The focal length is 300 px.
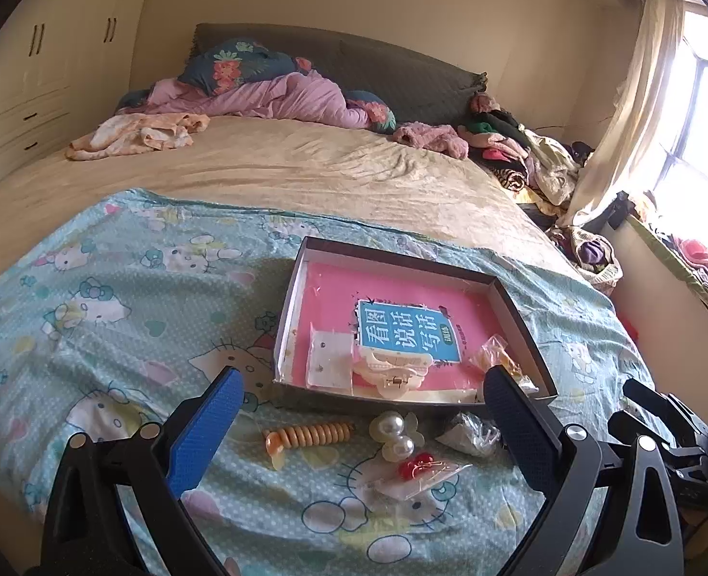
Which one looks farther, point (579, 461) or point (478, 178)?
point (478, 178)

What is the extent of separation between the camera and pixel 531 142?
5.094ft

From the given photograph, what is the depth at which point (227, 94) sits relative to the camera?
107.4cm

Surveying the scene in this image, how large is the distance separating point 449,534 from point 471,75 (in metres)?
2.412

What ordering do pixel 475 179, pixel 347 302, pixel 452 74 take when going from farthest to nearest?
1. pixel 452 74
2. pixel 475 179
3. pixel 347 302

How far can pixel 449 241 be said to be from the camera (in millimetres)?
575

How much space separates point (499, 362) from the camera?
0.307 m

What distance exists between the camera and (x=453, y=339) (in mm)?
342

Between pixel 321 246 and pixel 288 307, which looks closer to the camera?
pixel 288 307

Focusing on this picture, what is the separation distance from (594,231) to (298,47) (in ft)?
7.637

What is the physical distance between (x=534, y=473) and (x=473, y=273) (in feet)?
1.286

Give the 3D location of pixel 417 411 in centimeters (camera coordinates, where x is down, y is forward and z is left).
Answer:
(10.5, 23.3, -5.4)

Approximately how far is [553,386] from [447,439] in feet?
0.497

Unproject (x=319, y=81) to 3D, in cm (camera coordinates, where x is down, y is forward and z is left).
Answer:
(-102.7, 121.3, 18.1)

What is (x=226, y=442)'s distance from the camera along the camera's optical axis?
0.631ft

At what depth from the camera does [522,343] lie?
1.121 ft

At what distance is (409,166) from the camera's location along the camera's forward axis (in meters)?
0.977
